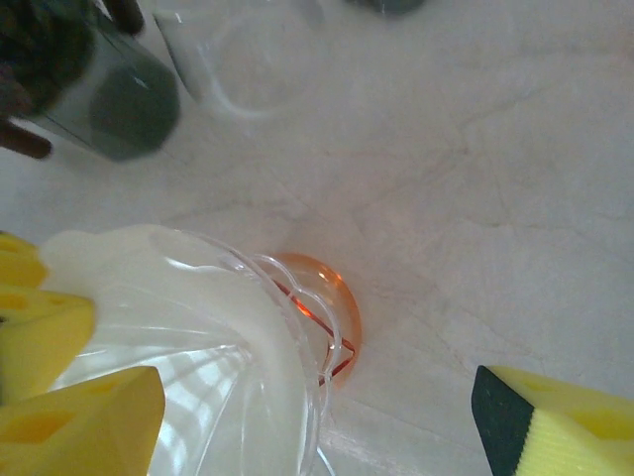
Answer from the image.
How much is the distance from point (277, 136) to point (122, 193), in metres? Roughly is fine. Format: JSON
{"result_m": 0.14}
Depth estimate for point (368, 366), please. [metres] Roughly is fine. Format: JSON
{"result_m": 0.27}
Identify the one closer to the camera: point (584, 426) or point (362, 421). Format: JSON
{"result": "point (584, 426)"}
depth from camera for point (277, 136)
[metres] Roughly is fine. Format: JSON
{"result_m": 0.30}
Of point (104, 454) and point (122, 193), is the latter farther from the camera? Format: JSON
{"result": true}
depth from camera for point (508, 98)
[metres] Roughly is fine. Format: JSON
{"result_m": 0.26}
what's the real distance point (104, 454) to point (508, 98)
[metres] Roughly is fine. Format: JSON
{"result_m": 0.29}
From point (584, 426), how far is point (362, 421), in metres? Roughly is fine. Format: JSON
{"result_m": 0.22}
